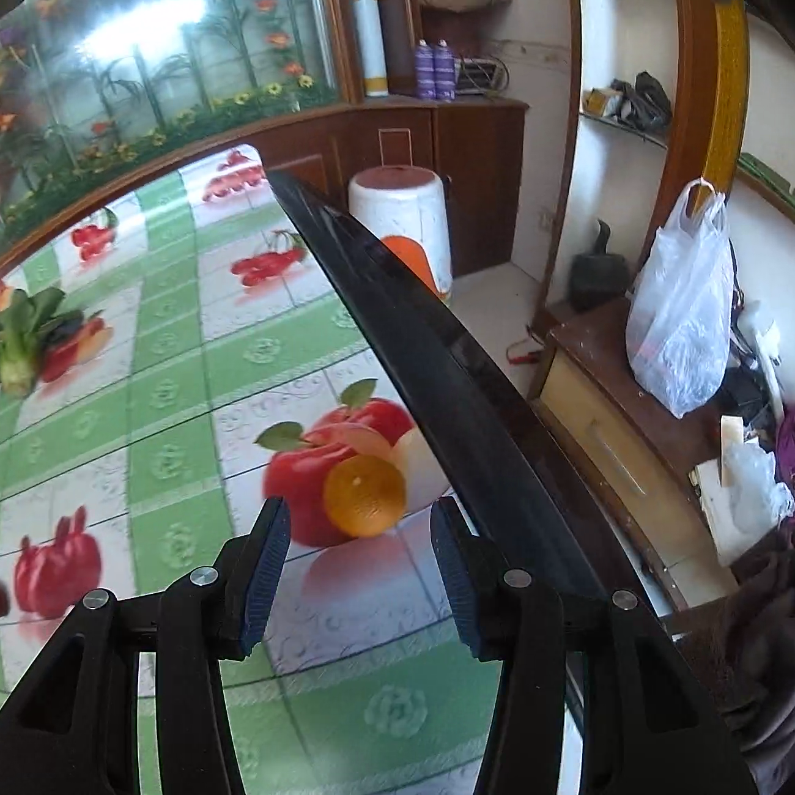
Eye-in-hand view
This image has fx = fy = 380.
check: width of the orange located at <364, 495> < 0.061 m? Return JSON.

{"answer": true}

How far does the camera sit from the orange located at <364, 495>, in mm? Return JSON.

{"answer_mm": 133}

